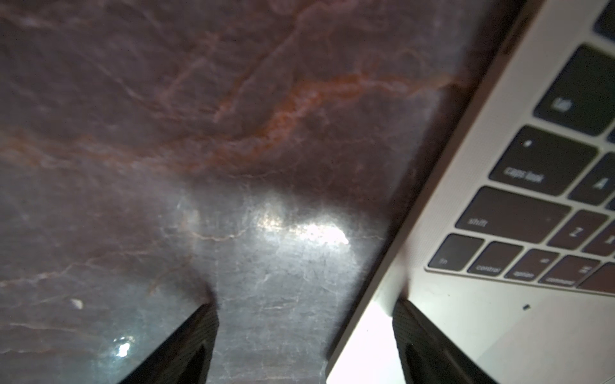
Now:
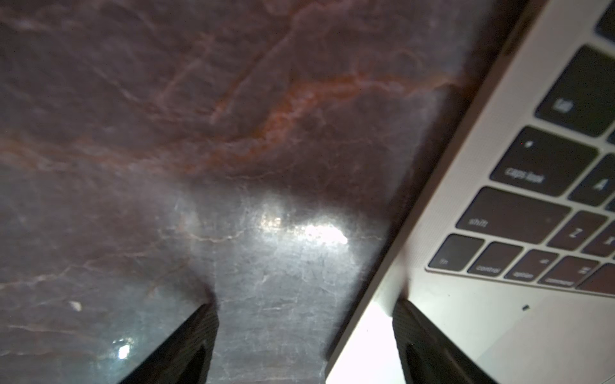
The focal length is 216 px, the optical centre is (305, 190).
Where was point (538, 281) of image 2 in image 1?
[539, 281]
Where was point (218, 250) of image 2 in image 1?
[220, 248]
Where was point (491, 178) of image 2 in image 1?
[490, 177]
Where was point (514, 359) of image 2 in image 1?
[514, 359]
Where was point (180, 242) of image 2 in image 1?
[182, 241]
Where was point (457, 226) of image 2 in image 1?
[457, 225]
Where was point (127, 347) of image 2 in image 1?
[128, 345]
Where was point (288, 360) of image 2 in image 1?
[289, 359]
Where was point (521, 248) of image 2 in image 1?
[521, 247]
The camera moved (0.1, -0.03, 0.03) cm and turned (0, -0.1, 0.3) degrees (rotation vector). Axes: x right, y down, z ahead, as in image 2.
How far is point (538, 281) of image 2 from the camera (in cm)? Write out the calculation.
In image 1: (539, 281)
Lens distortion: small
Without the rotation = (539, 281) rotated by (0, 0.1, -0.3) degrees = (540, 280)
Shift in x = 540 − 538 = 2 px, too small to triangulate
Depth ≈ 9.5 cm
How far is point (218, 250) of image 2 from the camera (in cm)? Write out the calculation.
In image 1: (220, 248)
Lens distortion: small
Without the rotation = (220, 248) rotated by (0, 0.1, -0.3) degrees = (221, 248)
Shift in x = 221 − 218 = 3 px, too small to triangulate
Depth ≈ 8.3 cm
